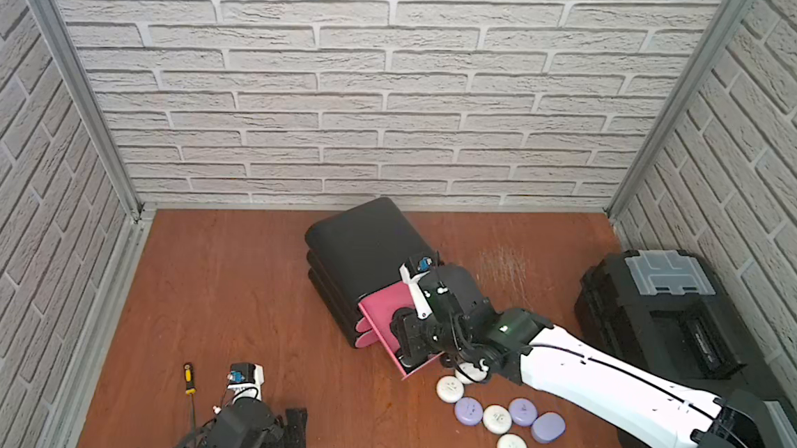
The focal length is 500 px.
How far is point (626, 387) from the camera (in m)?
0.495
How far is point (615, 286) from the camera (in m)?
0.887
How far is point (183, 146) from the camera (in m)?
1.133
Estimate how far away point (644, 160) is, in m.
1.116
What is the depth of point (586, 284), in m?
0.966
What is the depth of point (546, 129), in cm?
110.1
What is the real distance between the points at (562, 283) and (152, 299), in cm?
88.3
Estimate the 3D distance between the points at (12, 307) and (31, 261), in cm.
8.8
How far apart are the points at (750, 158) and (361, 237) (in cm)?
67.6
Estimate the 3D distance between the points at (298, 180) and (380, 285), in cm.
44.4
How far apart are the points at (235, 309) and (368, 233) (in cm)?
32.5
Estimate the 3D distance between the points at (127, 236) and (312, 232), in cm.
54.6
